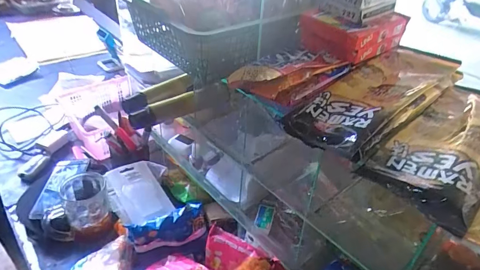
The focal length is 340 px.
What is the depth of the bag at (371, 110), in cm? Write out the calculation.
Endpoints: (310, 145), (439, 56)
Actual span: about 19.5 cm
Span in the image = sqrt((439 - 310)^2 + (145 - 56)^2) = 157 px
Depth = focal length * actual span / span in the image = 340 * 19.5 / 157 = 42.2 cm
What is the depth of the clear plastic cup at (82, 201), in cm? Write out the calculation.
Endpoints: (85, 172), (85, 230)
Actual span: about 11.2 cm
Span in the image = 230 - 172 = 58 px
Depth = focal length * actual span / span in the image = 340 * 11.2 / 58 = 65.7 cm
